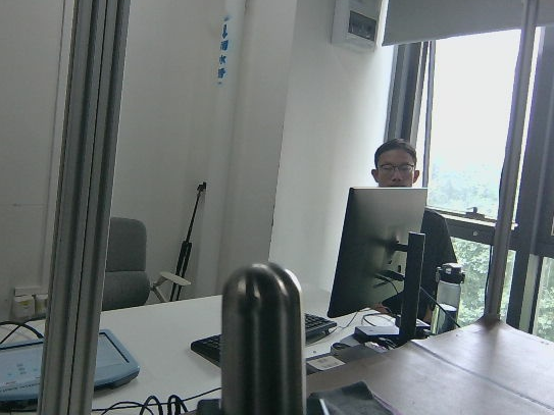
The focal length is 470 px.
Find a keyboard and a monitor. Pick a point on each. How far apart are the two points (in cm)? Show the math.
Keyboard: pixel (316, 325), depth: about 136.0 cm
Monitor: pixel (383, 215), depth: about 124.5 cm
Gap across the image: about 36.0 cm
Depth gap = 136.0 - 124.5 = 11.5 cm
Total distance = sqrt(gap across the image^2 + depth gap^2) = sqrt(36.0^2 + 11.5^2) = 37.8 cm
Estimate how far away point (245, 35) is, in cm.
268.5
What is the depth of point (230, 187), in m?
2.744
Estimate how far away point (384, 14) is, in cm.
294.3
